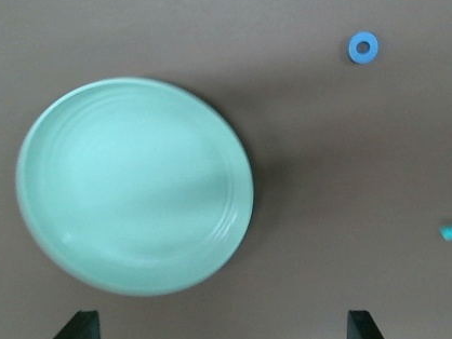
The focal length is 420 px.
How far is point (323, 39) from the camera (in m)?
0.347
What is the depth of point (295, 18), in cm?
34.1
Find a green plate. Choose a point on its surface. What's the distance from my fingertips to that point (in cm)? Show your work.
Where the fingertips would meet: at (224, 319), depth ≈ 16.4 cm
Green plate: at (135, 177), depth ≈ 37.3 cm
Ahead = object depth - fingertip depth = 37.3 - 16.4 = 20.9 cm
Right of the fingertips ≈ -9.2 cm
Down from the fingertips ≈ -4.8 cm
Straight-line distance = sqrt(ahead^2 + right^2 + down^2) = sqrt(20.9^2 + (-9.2)^2 + (-4.8)^2) = 23.3 cm
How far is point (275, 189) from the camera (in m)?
0.387
